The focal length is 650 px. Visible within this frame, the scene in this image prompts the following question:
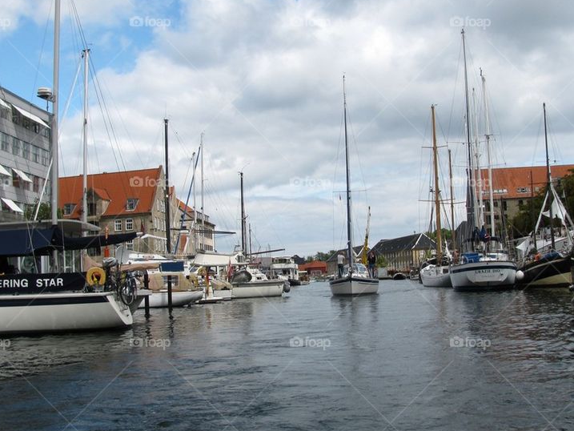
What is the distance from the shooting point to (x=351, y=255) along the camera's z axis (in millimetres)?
49819

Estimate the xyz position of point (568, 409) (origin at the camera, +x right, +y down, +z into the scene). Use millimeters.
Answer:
(4266, 2939, 9669)

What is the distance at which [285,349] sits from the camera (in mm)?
18101

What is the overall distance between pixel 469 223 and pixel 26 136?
43.6 m

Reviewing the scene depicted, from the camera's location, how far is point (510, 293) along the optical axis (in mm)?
43393

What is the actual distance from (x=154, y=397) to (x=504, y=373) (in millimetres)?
6869

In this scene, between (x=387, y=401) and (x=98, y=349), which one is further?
(x=98, y=349)

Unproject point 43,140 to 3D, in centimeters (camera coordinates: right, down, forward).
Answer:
(-2534, -778, 6790)

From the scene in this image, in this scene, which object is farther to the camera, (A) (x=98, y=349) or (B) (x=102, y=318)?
(B) (x=102, y=318)

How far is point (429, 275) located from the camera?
7055cm

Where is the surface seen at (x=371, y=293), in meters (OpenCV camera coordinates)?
(6.81, 6.33, 52.12)

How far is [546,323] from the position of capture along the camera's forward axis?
72.3 ft

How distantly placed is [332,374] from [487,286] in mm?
37199

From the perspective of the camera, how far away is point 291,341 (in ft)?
65.8

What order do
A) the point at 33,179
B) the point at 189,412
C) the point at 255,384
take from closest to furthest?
the point at 189,412, the point at 255,384, the point at 33,179

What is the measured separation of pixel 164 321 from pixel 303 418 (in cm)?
2164

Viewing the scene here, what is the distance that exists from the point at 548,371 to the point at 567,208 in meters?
57.9

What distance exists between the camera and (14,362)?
660 inches

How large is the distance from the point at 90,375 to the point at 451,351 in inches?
343

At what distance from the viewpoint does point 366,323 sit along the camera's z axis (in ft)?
84.4

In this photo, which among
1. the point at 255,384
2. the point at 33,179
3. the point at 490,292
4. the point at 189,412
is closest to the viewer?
the point at 189,412

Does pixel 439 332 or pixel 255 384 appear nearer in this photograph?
pixel 255 384

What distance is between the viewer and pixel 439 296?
154 feet
